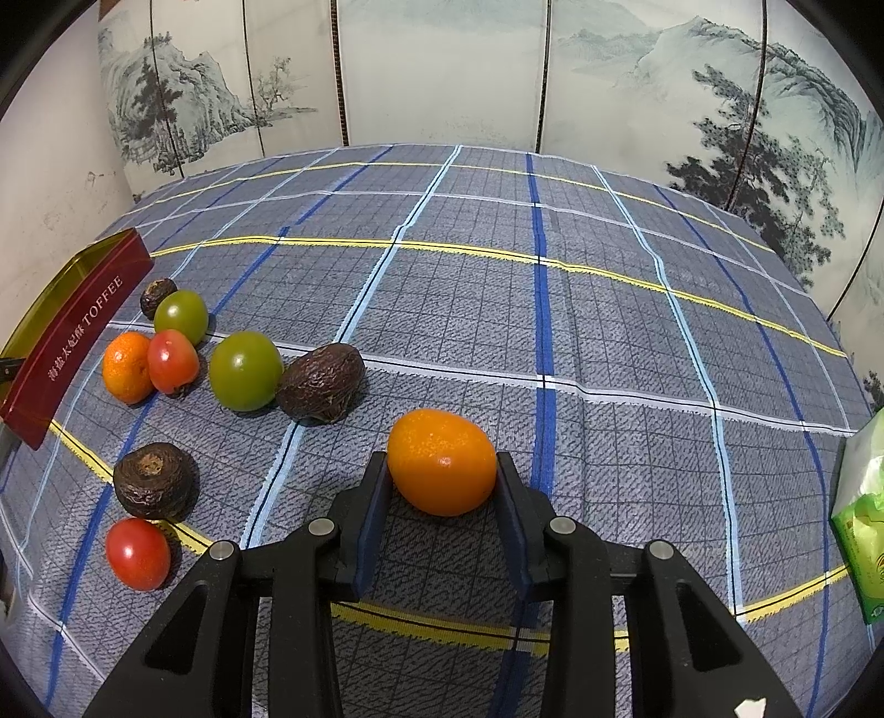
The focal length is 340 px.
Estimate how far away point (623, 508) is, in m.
0.11
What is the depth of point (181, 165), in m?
0.95
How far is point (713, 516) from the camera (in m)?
0.11
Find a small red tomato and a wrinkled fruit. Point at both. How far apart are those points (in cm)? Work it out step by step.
Small red tomato: pixel (173, 362), depth ≈ 13.7 cm
Wrinkled fruit: pixel (317, 387), depth ≈ 12.5 cm
Offset in the image plane ≈ 9.2 cm
Depth offset = 13.7 - 12.5 = 1.2 cm
Distance = √(offset in the image plane² + depth offset²) = √(9.2² + 1.2²) = 9.3 cm
